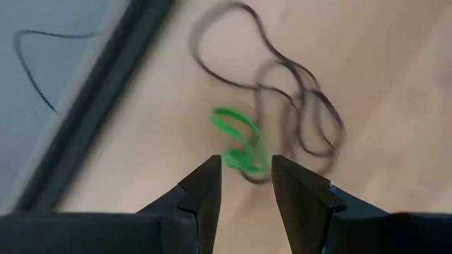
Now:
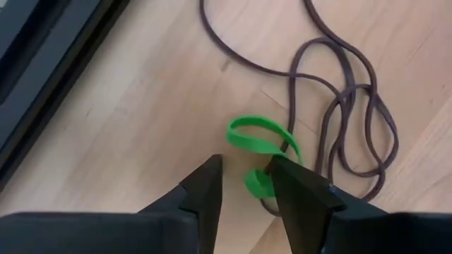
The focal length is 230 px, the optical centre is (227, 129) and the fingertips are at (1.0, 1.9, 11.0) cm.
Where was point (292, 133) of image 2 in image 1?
[261, 125]
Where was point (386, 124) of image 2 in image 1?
[333, 118]
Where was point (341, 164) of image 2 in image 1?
[302, 148]
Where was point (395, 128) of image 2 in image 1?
[341, 121]
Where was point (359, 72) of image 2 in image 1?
[307, 81]
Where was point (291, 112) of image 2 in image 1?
[258, 111]
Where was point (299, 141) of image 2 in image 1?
[267, 130]
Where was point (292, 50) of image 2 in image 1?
[256, 70]
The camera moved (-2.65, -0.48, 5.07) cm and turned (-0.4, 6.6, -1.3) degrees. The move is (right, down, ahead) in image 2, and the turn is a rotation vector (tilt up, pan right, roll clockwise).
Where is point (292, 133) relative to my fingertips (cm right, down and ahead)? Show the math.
In image 1: (261, 125)
Lens distortion: small
Corrected for the turn = (261, 125) rotated by (0.4, -6.6, 1.3) degrees = (234, 124)
Parallax in x = 234 − 292 = -58 px
Pixels from centre = 234 − 227 = 7 px
Depth = (focal length × move right − pixels from centre × move ahead) / parallax = (230 × (-2.65) − 7 × 5.07) / (-58) = (-609.5 − 35.49) / (-58) = -644.99 / (-58) = 11.1 cm
Right of the camera = (x − centre x) × depth / focal length = (292 − 227) × 11.1 / 230 = 3.1 cm
Down from the camera = (y − centre y) × depth / focal length = (133 − 129) × 11.1 / 230 = 0.2 cm
Offset = (right, down, depth) − fingertips = (3.1, 0.2, 11.1) − (1.0, 1.9, 11.0) = (2.1, -1.7, 0.1) cm
Between the fingers? maybe
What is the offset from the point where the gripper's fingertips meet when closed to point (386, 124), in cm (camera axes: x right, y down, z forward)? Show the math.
In image 1: (333, 118)
Lens distortion: small
Corrected for the turn = (333, 118) rotated by (0.4, -6.6, 1.3) degrees = (303, 119)
Parallax in x = 303 − 386 = -83 px
Pixels from centre = 303 − 227 = 76 px
Depth = (focal length × move right − pixels from centre × move ahead) / parallax = (230 × (-2.65) − 76 × 5.07) / (-83) = (-609.5 − 385.32) / (-83) = -994.82 / (-83) = 12.0 cm
Right of the camera = (x − centre x) × depth / focal length = (386 − 227) × 12.0 / 230 = 8.3 cm
Down from the camera = (y − centre y) × depth / focal length = (124 − 129) × 12.0 / 230 = -0.3 cm
Offset = (right, down, depth) − fingertips = (8.3, -0.3, 12.0) − (1.0, 1.9, 11.0) = (7.3, -2.2, 1.0) cm
Between the fingers? no
